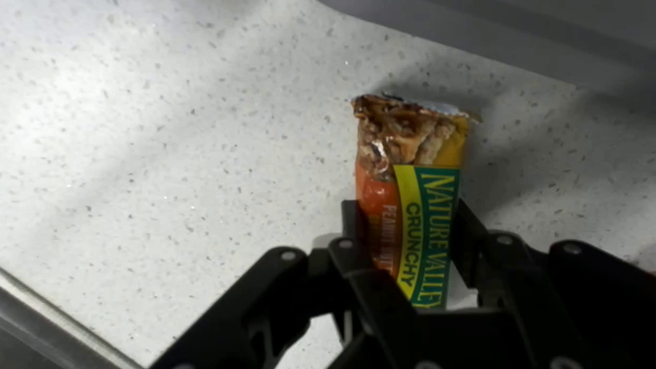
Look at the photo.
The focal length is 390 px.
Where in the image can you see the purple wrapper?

The camera can't see the purple wrapper from here.

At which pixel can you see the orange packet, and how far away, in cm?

<384, 195>, 14.7 centimeters

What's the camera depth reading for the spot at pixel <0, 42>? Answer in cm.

approx. 16.8 centimeters

